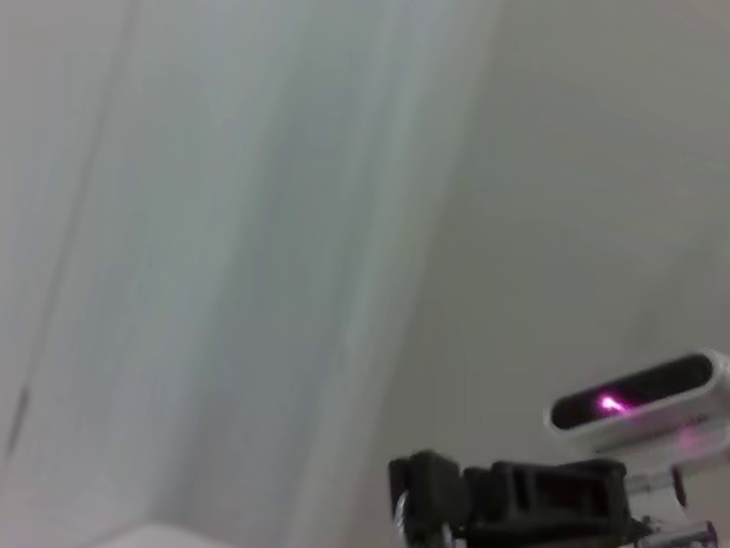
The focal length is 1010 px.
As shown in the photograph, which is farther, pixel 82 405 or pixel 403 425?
pixel 403 425

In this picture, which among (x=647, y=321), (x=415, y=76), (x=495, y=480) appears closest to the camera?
(x=495, y=480)

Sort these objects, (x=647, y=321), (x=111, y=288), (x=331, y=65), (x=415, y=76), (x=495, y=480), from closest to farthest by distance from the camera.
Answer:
(x=495, y=480), (x=111, y=288), (x=331, y=65), (x=415, y=76), (x=647, y=321)

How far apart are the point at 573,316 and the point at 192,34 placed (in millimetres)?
811

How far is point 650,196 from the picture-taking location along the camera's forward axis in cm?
136.0

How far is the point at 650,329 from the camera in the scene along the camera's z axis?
1351mm

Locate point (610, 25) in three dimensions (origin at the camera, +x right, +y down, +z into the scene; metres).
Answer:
(0.327, -0.332, 1.374)

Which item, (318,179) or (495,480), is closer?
(495,480)

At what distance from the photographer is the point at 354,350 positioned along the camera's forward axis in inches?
46.00

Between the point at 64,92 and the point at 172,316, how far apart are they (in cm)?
22.4

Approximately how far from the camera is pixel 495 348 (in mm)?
1357

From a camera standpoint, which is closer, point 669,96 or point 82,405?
point 82,405

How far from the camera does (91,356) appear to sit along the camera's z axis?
2.150 feet

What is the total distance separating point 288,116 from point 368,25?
169 millimetres

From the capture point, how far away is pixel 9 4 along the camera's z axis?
503 mm

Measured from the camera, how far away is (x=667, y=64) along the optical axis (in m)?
1.366

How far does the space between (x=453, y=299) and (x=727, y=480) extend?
1.345 ft

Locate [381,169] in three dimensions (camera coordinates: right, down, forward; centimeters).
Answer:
(1.8, -11.3, 109.8)

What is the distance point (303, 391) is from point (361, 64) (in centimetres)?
33.8

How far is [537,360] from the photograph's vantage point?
135.4 cm

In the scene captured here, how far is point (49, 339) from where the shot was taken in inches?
23.74

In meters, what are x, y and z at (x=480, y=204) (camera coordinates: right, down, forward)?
(0.155, -0.093, 1.371)

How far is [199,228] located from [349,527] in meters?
0.706
